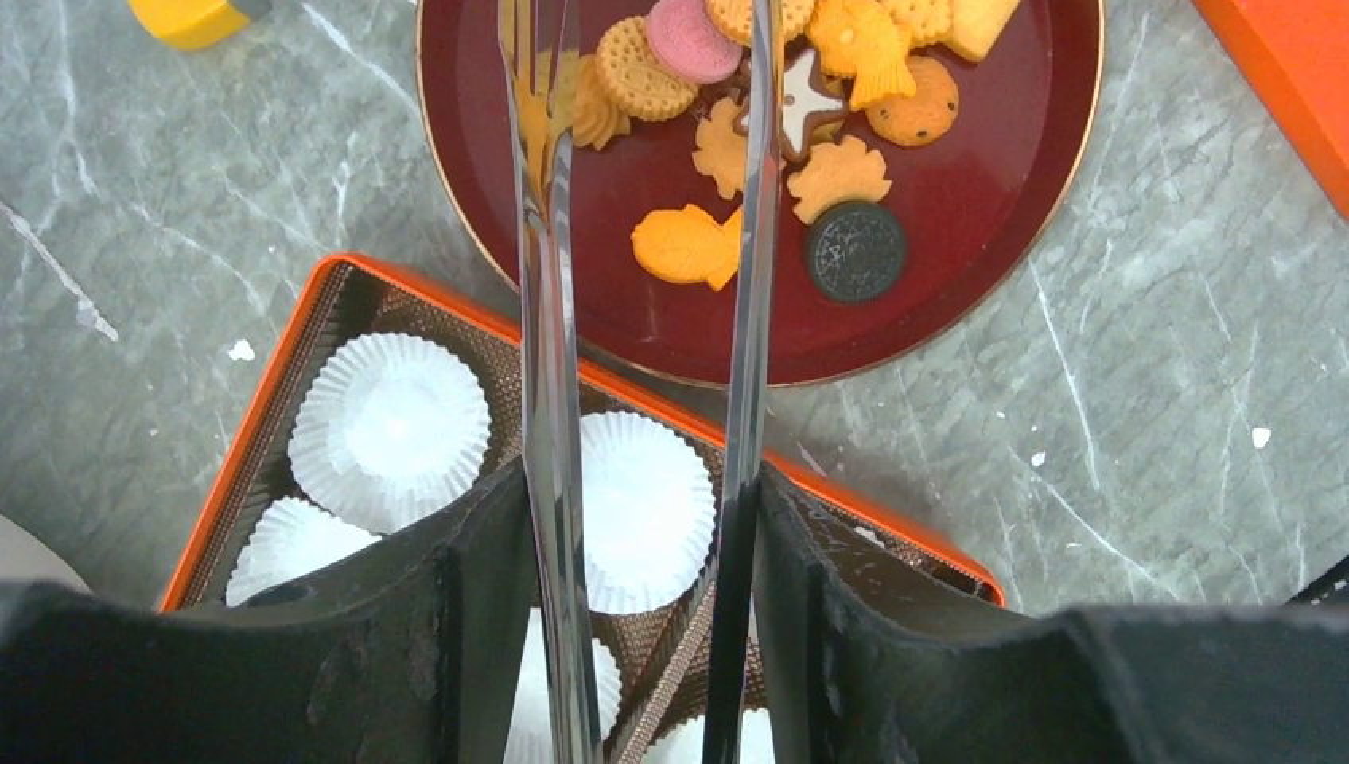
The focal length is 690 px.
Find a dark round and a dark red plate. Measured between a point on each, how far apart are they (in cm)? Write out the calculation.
Dark round: pixel (855, 239), depth ≈ 30.5 cm
Dark red plate: pixel (980, 183), depth ≈ 32.2 cm
Difference across the image ≈ 7.1 cm
Depth difference = 32.2 - 30.5 = 1.7 cm
Total distance = √(difference across the image² + depth difference²) = √(7.1² + 1.7²) = 7.3 cm
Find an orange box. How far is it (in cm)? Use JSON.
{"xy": [1286, 35], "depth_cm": 31.3}
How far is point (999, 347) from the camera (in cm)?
33.0
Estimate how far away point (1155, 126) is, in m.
0.32
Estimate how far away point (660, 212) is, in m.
0.31
